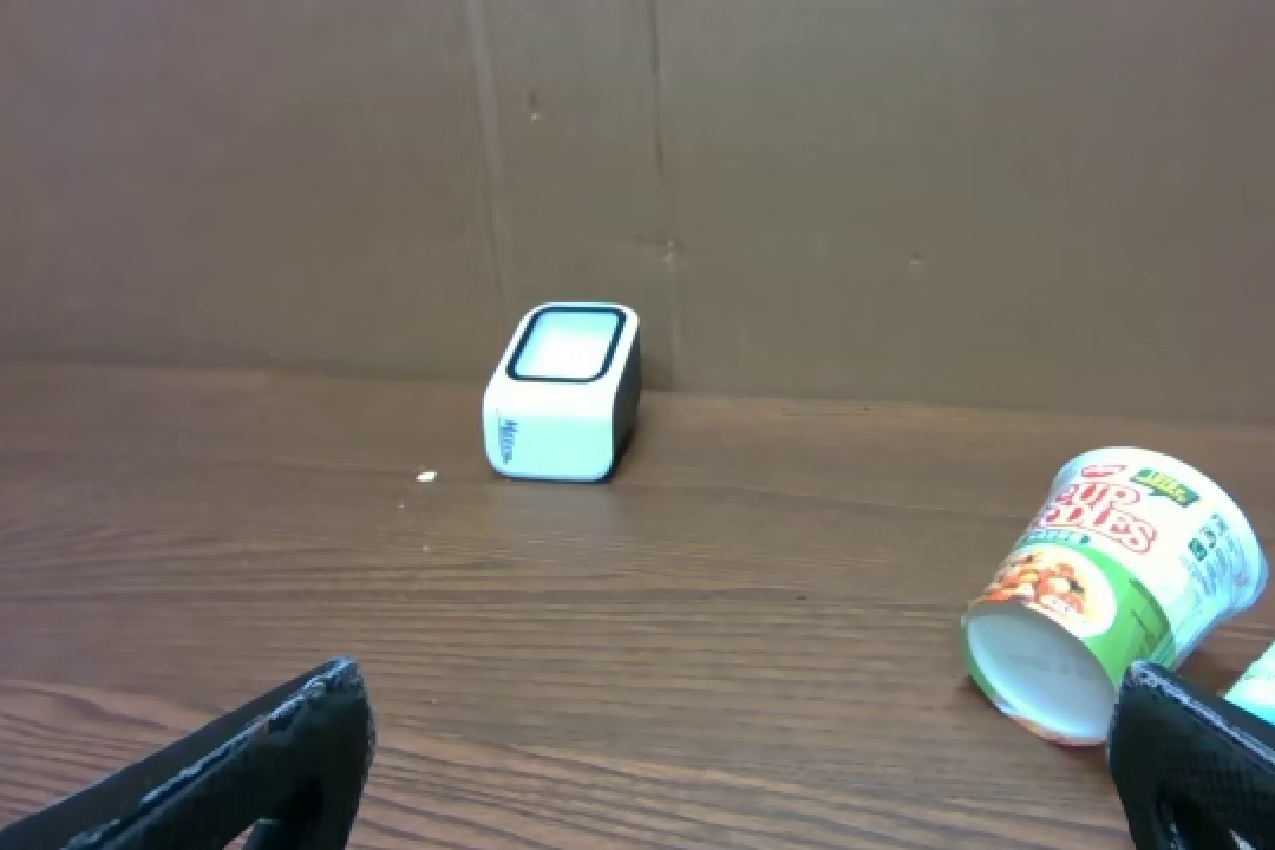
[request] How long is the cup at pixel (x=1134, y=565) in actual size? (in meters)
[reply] 0.129 metres
